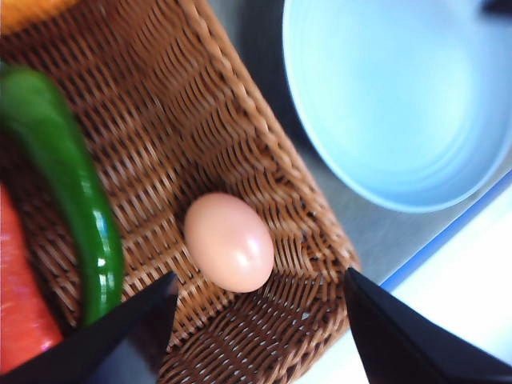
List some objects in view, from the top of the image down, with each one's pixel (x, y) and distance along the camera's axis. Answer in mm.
1. light blue bowl: [408, 103], 306 mm
2. green chili pepper: [34, 112], 170 mm
3. brown wicker basket: [169, 113], 221 mm
4. brown egg: [226, 239], 193 mm
5. red pepper: [28, 328], 162 mm

